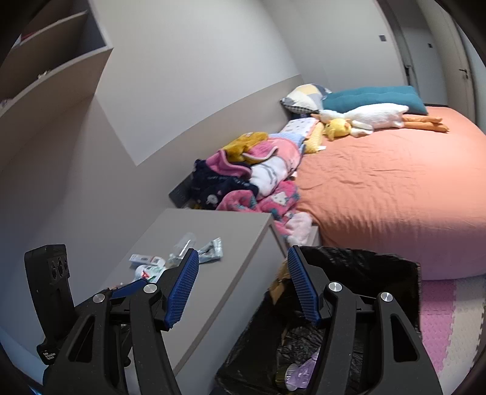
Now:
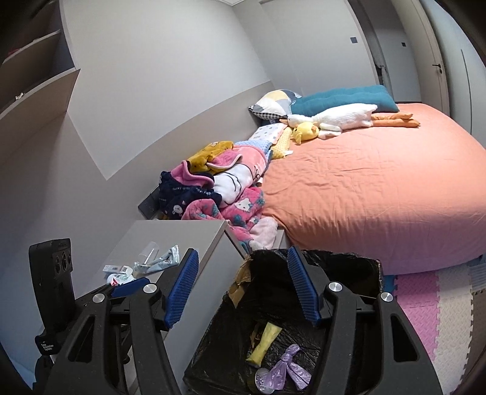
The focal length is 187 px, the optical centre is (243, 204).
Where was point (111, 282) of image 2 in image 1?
[140, 274]
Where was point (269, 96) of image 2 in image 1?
[300, 90]
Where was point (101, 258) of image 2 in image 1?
[127, 246]
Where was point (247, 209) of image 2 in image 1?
[283, 202]
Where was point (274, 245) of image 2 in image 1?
[308, 241]
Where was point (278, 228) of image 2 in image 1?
[313, 224]
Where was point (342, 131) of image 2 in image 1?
[374, 130]
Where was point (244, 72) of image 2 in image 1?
[275, 64]
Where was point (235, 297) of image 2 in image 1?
[275, 293]
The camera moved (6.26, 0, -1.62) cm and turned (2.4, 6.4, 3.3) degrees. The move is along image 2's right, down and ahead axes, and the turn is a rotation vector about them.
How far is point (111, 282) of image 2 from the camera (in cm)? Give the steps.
Match in image 1: (140, 274)
Lens distortion: too large to triangulate
Depth by eye ≈ 37.0 cm
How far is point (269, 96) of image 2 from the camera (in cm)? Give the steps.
Match in image 1: (300, 90)
Lens distortion: too large to triangulate
Depth by eye ≈ 167.3 cm
